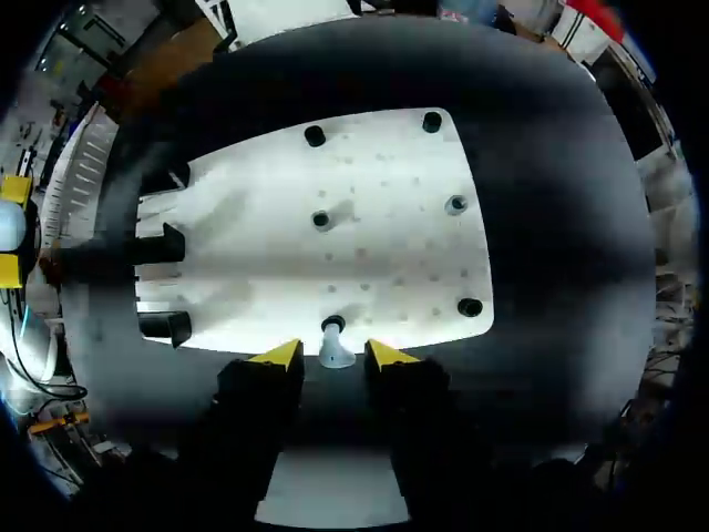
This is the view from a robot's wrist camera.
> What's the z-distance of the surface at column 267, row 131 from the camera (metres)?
0.162 meters.
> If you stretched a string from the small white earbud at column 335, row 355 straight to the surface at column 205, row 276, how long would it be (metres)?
0.114 meters.
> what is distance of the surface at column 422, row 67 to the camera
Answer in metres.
0.149 meters.
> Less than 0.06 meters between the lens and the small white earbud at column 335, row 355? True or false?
False.
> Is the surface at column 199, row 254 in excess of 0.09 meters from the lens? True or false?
True.
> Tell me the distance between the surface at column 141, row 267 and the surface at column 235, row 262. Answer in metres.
0.122 meters.
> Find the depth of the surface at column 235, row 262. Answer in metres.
0.148 meters.
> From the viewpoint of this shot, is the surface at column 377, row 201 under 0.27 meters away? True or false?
True.
